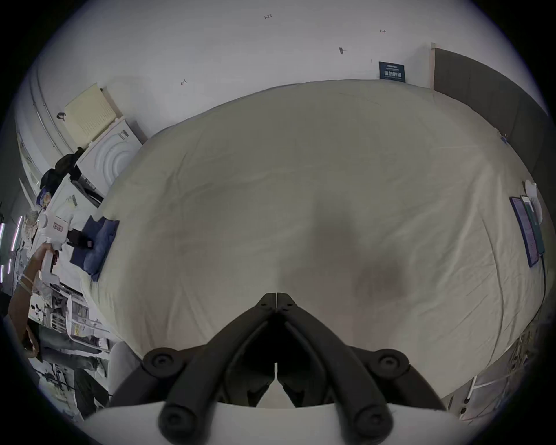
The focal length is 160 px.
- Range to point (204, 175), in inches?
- 12.2 in
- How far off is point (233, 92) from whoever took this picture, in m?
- 0.784 m
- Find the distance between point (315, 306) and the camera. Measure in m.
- 0.143 m
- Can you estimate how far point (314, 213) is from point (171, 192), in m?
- 0.312 m
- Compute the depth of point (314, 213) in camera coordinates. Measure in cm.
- 19.8 cm
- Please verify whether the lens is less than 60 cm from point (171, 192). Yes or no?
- Yes
